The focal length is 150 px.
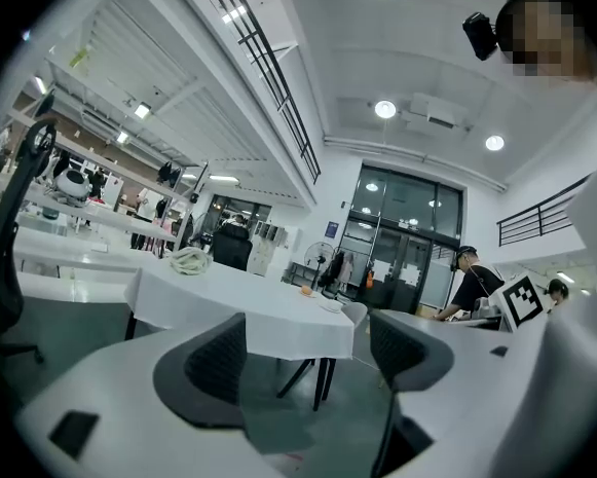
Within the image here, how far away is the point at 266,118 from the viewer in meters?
1.820

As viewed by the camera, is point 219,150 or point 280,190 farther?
point 280,190

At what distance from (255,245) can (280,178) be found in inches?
77.67

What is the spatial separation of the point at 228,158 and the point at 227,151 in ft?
1.151

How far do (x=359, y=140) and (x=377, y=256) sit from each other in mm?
3633

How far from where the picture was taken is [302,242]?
170.05 inches

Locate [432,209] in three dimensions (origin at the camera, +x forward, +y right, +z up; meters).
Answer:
(3.627, 3.943, 0.899)

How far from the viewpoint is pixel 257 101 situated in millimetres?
1541

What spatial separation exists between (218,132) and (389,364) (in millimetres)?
3372

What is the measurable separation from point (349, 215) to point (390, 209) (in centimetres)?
124.9

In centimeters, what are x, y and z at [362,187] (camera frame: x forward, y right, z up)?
(438.8, 194.3, 159.2)

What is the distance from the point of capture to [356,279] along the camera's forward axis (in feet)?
12.784

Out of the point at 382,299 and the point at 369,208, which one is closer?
the point at 382,299

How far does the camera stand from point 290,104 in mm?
2370

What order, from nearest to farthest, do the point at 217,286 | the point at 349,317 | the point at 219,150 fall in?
the point at 217,286 → the point at 349,317 → the point at 219,150

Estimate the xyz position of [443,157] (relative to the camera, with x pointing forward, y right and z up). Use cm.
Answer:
(308.6, 413.7, 237.8)

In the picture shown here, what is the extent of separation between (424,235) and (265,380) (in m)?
4.698

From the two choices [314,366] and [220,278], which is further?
[314,366]

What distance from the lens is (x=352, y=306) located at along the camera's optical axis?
1158 millimetres

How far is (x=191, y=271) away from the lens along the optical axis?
713mm

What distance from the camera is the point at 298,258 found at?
4242mm

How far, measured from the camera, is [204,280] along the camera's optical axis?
2.380 feet

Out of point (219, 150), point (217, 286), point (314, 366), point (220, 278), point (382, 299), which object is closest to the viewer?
point (217, 286)
